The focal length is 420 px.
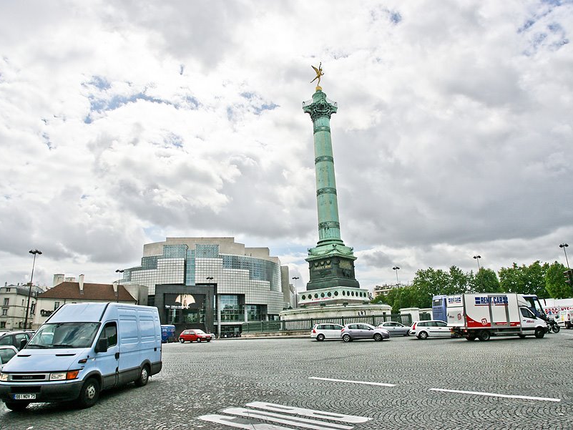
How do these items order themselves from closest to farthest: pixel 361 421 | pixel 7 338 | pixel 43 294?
pixel 361 421
pixel 7 338
pixel 43 294

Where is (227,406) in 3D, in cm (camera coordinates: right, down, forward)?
(-114, 369, 813)

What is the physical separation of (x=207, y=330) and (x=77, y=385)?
239ft

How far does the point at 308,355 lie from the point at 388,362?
16.8 ft

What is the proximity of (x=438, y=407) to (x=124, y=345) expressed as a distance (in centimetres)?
725

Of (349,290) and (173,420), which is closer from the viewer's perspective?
(173,420)

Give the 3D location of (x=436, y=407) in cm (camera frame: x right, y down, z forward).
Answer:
(264, 340, 737)

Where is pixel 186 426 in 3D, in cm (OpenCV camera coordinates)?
(-159, 338, 672)

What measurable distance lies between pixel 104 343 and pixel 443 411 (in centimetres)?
698

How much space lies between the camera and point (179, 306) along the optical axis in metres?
78.2

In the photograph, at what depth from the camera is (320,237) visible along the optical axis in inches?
2375

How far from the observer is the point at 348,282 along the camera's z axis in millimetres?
56392

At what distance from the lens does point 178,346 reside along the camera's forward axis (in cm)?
3571

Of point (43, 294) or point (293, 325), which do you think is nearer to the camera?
point (293, 325)

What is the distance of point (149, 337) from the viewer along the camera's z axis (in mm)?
11690

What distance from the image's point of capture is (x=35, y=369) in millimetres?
8283

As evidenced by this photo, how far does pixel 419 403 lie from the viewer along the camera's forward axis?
7709 mm

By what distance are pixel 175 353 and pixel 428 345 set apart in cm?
1468

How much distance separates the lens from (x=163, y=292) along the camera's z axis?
77361mm

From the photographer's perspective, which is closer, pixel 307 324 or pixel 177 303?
pixel 307 324

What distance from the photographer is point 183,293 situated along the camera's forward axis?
7932 centimetres

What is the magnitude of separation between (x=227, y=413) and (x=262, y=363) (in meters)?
8.76

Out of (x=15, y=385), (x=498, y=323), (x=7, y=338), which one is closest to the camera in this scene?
(x=15, y=385)
